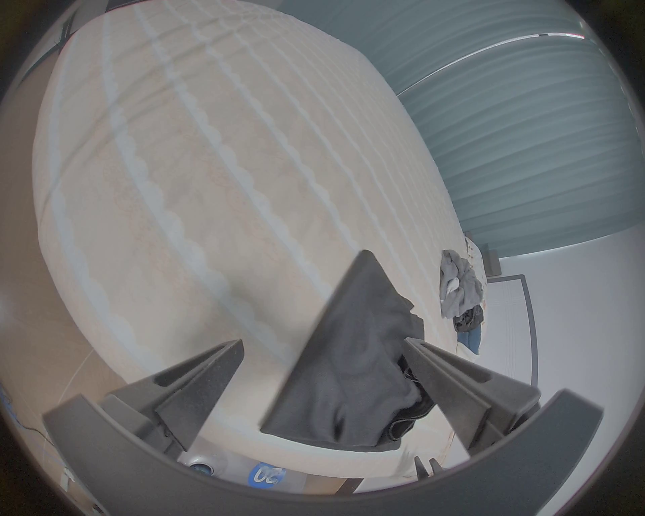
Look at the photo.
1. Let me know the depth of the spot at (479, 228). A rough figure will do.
Around 123 centimeters.
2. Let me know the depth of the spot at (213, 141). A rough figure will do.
Around 13 centimeters.
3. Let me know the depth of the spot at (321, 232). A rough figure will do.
Around 20 centimeters.
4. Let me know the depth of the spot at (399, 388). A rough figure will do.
Around 23 centimeters.
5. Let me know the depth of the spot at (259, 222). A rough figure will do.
Around 15 centimeters.
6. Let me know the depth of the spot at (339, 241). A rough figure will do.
Around 21 centimeters.
